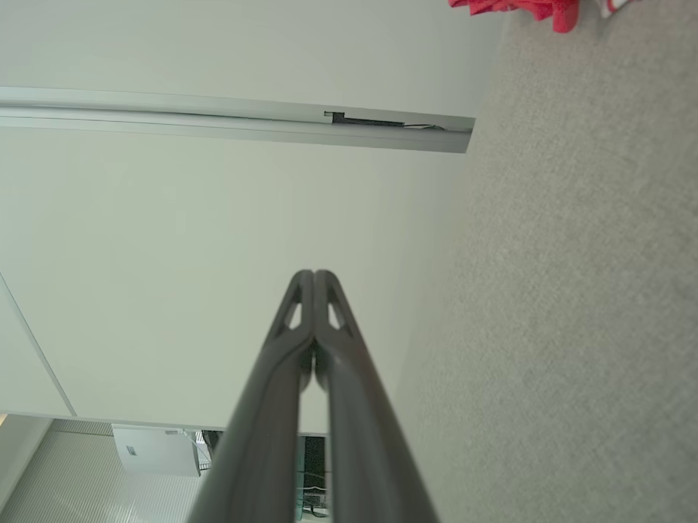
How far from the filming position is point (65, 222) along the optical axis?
72.8cm

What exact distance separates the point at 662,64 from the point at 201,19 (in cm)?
59.1

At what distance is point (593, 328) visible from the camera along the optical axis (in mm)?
188

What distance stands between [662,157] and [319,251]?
0.68 m

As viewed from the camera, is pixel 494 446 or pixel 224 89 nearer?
pixel 494 446

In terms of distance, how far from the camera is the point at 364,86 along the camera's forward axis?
2.003 ft

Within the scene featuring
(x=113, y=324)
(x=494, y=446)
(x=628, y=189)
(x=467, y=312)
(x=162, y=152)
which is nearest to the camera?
(x=628, y=189)

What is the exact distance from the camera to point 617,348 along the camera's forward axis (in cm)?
17.4

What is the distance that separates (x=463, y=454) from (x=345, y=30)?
58.0 cm

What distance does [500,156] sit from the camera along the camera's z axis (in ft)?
0.98

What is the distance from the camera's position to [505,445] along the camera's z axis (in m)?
0.25

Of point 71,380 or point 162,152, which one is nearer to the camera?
point 162,152

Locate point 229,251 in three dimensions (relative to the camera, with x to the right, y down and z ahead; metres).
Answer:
(-0.266, -0.024, 0.794)

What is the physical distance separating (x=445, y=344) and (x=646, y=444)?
0.22m

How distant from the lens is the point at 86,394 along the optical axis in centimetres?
108.9

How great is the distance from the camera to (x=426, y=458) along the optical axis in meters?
0.40

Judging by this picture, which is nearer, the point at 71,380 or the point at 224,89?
the point at 224,89

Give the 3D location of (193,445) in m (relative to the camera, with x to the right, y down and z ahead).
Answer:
(-0.540, 0.642, 1.231)

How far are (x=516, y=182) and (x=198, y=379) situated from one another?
3.461ft

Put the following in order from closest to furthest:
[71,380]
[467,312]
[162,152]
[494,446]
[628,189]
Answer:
[628,189]
[494,446]
[467,312]
[162,152]
[71,380]

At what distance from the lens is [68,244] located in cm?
76.0

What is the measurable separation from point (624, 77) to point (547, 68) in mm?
75

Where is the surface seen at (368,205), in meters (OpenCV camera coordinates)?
(0.038, -0.114, 0.745)
